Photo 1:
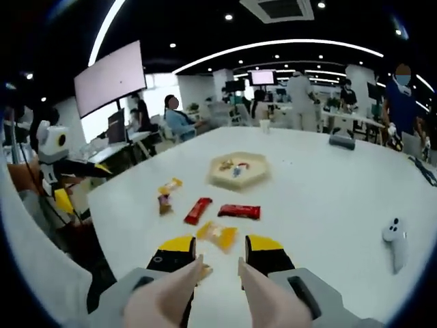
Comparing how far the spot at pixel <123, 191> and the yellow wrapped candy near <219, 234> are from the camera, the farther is the spot at pixel <123, 191>.
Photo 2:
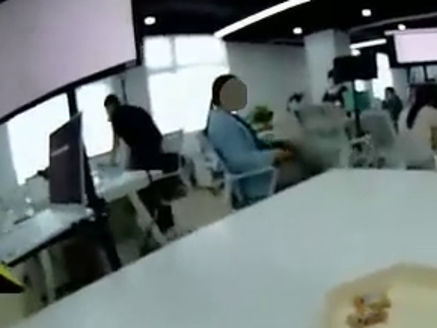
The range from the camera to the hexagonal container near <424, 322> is 0.26 meters.
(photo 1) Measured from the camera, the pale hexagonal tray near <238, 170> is 0.46 meters away.
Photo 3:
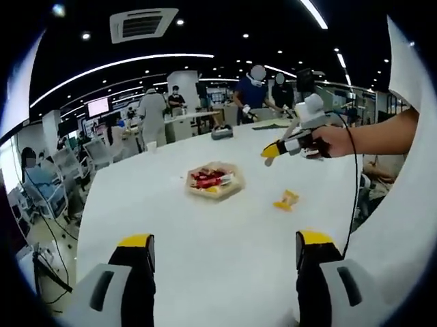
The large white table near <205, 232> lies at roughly 0.33 meters from the camera.
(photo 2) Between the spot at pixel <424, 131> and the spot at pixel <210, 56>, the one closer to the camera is the spot at pixel <424, 131>.
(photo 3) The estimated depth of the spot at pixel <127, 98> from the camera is 4.55 meters.
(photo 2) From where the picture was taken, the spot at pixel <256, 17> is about 4.70 meters away.
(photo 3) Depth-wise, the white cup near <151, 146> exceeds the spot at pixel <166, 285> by 0.67 meters.
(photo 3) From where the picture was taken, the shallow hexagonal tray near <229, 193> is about 0.47 meters away.
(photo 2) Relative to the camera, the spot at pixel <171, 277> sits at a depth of 0.55 meters.
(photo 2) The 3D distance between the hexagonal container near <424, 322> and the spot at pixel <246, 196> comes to 1.73 meters.
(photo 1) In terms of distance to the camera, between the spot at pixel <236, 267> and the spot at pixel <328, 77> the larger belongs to the spot at pixel <328, 77>.
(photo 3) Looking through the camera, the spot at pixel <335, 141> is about 0.24 meters away.
